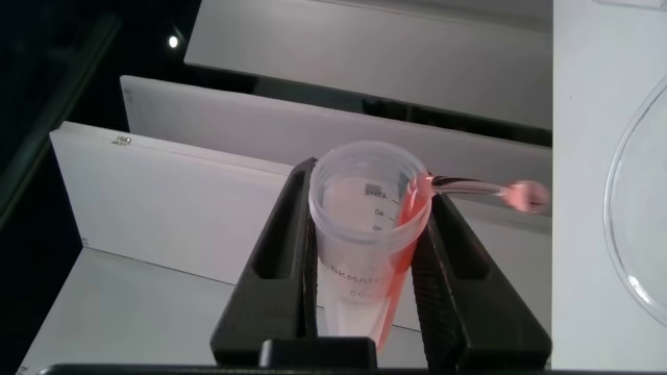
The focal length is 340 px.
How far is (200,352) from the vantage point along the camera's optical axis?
1.004 metres

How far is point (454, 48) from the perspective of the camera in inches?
56.29

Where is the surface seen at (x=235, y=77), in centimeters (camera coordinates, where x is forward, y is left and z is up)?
(152.3, 41.9, 49.4)

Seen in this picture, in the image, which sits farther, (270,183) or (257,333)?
(270,183)

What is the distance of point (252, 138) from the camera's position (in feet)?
3.704

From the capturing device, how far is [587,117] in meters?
0.303

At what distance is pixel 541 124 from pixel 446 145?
0.651 metres

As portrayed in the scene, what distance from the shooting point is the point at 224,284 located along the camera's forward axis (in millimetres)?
1080

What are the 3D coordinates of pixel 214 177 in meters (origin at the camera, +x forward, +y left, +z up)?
(0.924, 0.311, 0.025)

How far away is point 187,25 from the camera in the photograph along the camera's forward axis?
2.026 m

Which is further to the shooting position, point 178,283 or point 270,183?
point 178,283

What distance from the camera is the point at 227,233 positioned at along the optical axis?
992 millimetres

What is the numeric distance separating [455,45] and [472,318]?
1.588 meters

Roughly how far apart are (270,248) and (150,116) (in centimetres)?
127.3

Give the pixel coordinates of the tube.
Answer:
[368, 234]

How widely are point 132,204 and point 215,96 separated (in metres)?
0.427

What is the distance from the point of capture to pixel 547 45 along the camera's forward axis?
139.5 cm
